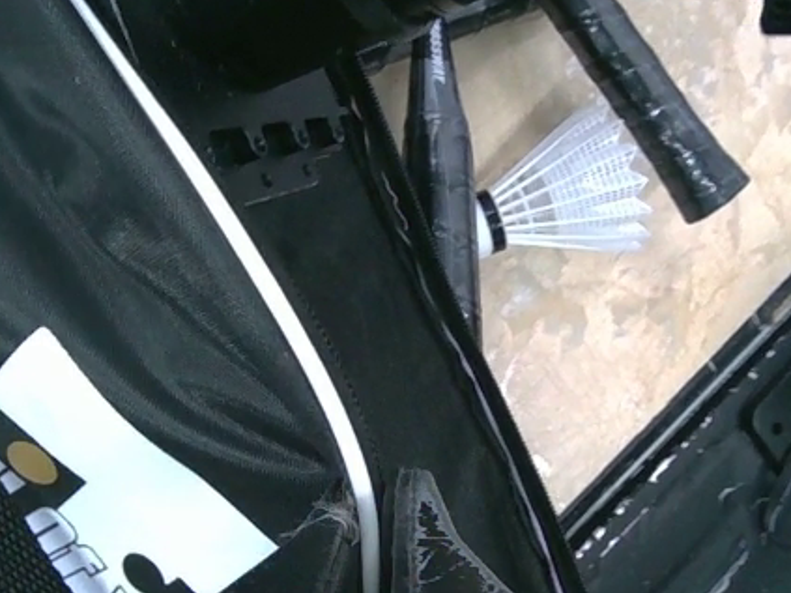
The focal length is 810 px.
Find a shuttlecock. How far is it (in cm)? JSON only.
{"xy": [565, 204], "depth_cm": 31.4}
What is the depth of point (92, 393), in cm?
20.4
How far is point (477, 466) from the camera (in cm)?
25.5
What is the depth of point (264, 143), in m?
0.184
